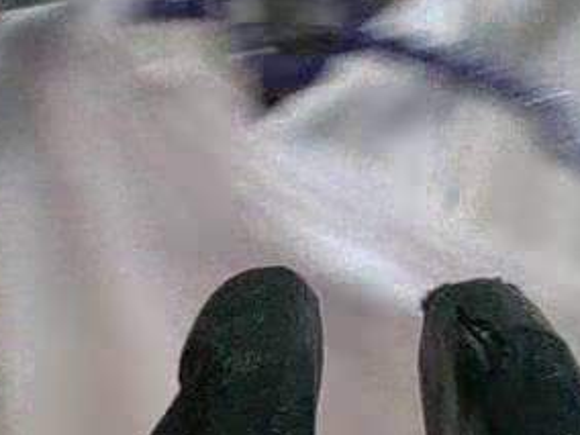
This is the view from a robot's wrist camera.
Operator: the spot at (180, 413) or the spot at (154, 111) nearer to camera
Robot: The spot at (180, 413)
Operator: Distance of the spot at (248, 372) from the lens? No need to be exact.
Robot: 3 inches
Operator: So how far away from us is the spot at (464, 344) in this picture? No need to be exact.
Robot: 3 inches
